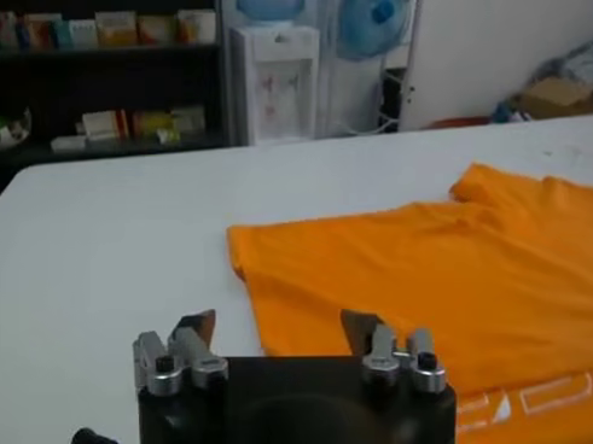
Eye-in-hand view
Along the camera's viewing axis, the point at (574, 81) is 7.3 feet out.
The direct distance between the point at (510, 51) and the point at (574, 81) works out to 1.2 feet.
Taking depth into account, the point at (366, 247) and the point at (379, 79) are 5.8 feet apart.
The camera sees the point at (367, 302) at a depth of 1.2 feet.
